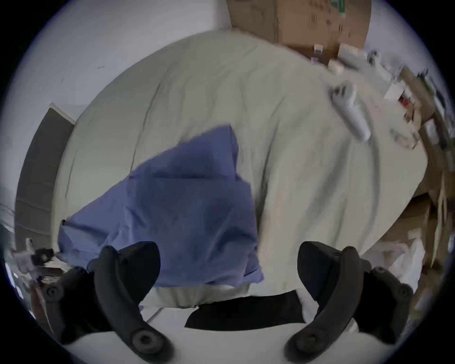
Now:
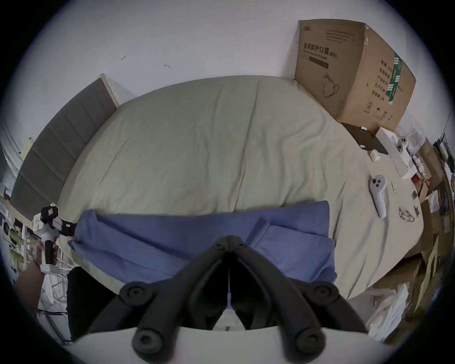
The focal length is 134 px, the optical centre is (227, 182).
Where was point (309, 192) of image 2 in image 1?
[216, 123]
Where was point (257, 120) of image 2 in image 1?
[169, 74]
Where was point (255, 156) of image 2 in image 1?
[156, 110]
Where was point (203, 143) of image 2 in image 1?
[118, 122]
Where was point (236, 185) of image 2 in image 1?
[134, 148]
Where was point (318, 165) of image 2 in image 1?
[235, 88]
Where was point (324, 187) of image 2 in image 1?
[242, 110]
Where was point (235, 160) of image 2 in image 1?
[138, 123]
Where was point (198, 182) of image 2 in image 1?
[110, 159]
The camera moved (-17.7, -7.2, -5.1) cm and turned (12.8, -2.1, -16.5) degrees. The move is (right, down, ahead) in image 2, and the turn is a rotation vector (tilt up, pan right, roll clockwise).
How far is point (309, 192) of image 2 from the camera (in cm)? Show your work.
Match in image 1: (216, 123)
Lens distortion: too large to triangulate
Depth ≈ 27.0 cm
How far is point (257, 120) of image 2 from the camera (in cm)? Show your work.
Match in image 1: (169, 74)
Lens distortion: too large to triangulate
Depth ≈ 41.9 cm
